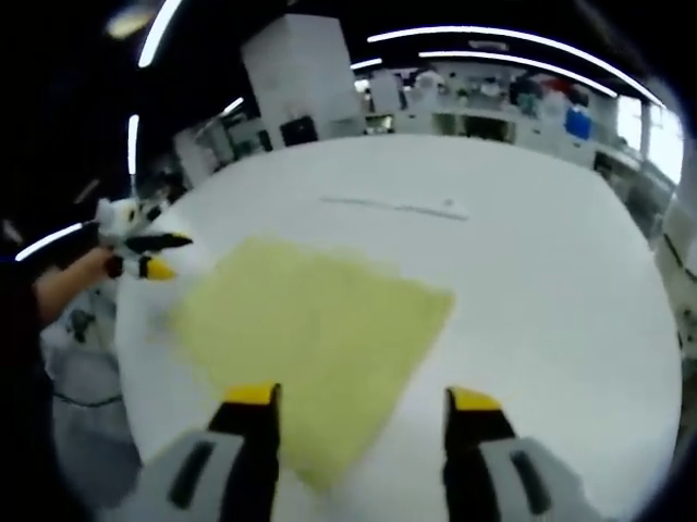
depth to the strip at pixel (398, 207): 14.5 in
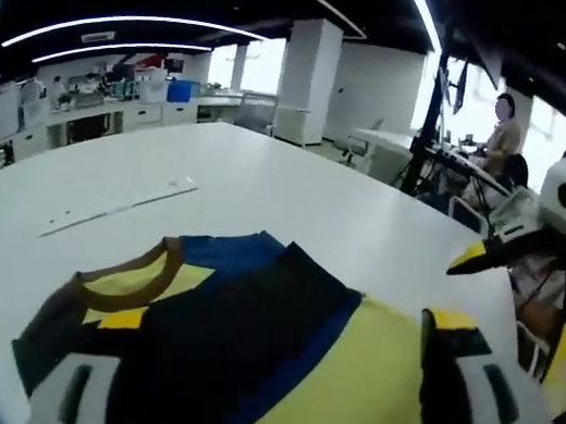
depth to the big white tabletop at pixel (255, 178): 18.3 in
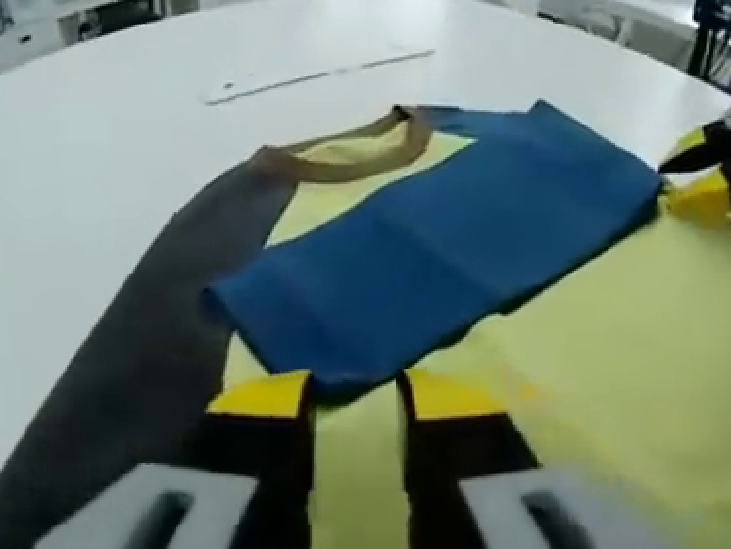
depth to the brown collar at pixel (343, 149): 10.9 in
